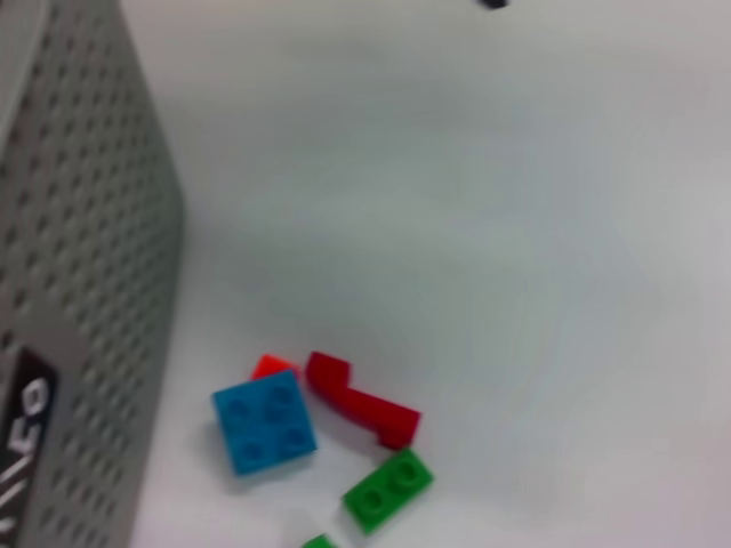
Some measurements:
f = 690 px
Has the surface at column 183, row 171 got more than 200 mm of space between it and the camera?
yep
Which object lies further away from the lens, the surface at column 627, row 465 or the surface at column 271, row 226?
surface at column 271, row 226
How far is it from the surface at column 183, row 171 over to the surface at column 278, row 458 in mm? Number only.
145
